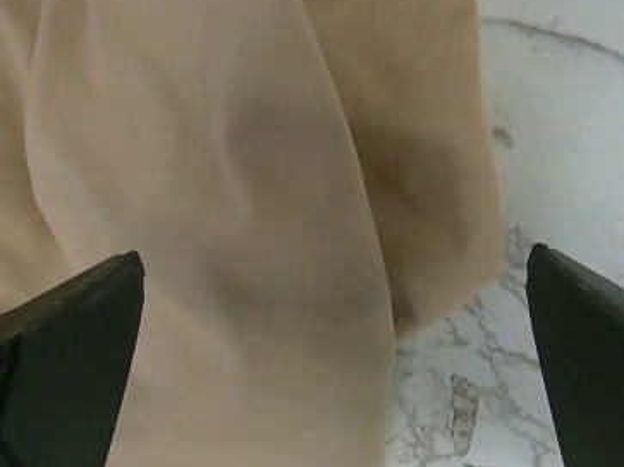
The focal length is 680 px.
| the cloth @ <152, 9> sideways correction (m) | left by 0.054 |
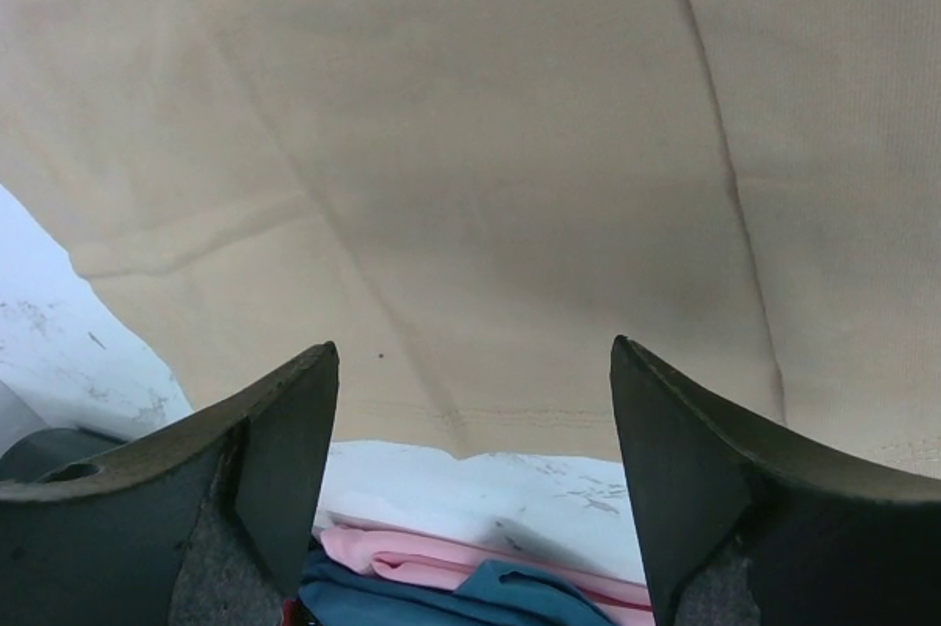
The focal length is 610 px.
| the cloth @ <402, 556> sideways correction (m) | left by 0.038 |
